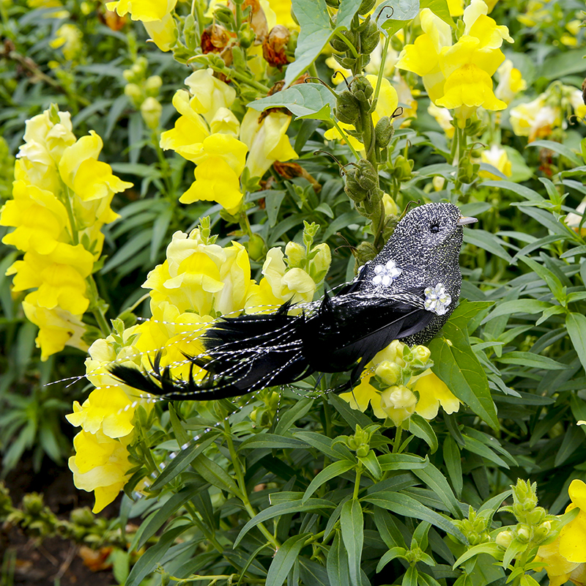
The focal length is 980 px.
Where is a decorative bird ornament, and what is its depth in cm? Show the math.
Pixel: (330, 321)
Edge pixels: (137, 388), (474, 221)
Span in the image = sqrt((474 - 137)^2 + (388 - 221)^2) = 376 px
Physical span ≈ 15.0 cm
Distance from the camera = focal length * physical span / span in the image = 980 * 15.0 / 376 = 39.1 cm
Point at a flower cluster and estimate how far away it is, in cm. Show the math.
Pixel: (223, 140)
Edge pixels: (185, 80), (250, 176)
Span in the image = sqrt((250 - 185)^2 + (176 - 80)^2) = 116 px
Physical span ≈ 5.4 cm
Distance from the camera = focal length * physical span / span in the image = 980 * 5.4 / 116 = 45.6 cm
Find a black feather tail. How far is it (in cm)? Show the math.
Pixel: (231, 359)
Edge pixels: (126, 384), (300, 340)
Span in the image = sqrt((300 - 126)^2 + (384 - 340)^2) = 179 px
Physical span ≈ 7.1 cm
Distance from the camera = focal length * physical span / span in the image = 980 * 7.1 / 179 = 38.9 cm
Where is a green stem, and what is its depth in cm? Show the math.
Pixel: (243, 488)
Edge pixels: (224, 420), (275, 551)
Span in the image = sqrt((275 - 224)^2 + (551 - 420)^2) = 141 px
Physical span ≈ 6.1 cm
Distance from the camera = focal length * physical span / span in the image = 980 * 6.1 / 141 = 42.4 cm
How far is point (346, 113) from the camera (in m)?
0.39
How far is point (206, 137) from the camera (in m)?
0.45
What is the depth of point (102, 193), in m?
0.49
